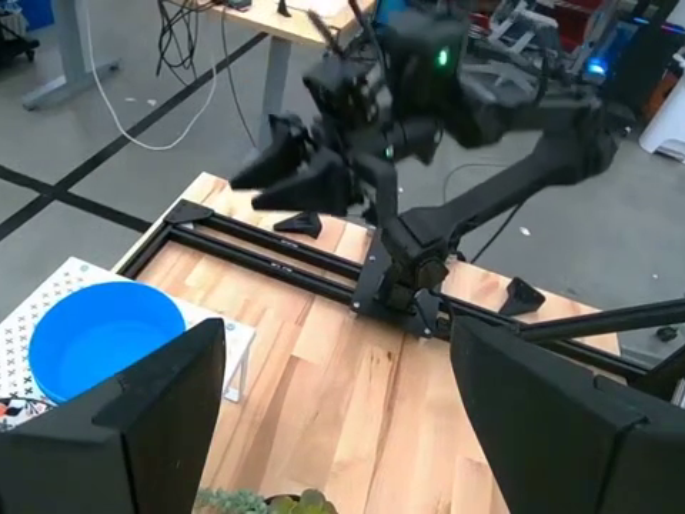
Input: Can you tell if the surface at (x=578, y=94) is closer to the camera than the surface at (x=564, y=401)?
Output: no
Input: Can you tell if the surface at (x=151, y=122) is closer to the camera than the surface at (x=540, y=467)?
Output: no
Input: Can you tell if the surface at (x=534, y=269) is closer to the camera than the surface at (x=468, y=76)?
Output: no
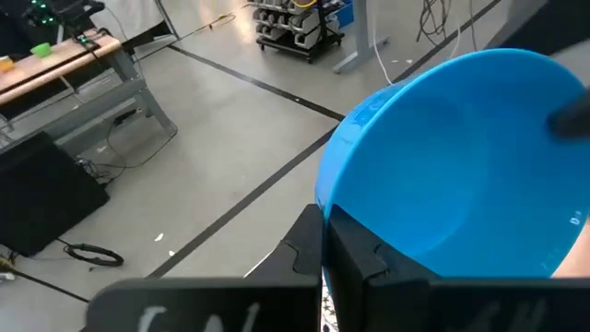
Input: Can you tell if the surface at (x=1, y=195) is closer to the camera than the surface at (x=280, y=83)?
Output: yes
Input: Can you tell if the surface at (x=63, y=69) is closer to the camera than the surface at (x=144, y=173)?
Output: yes
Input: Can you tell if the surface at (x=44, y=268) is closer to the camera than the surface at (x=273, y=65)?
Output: yes
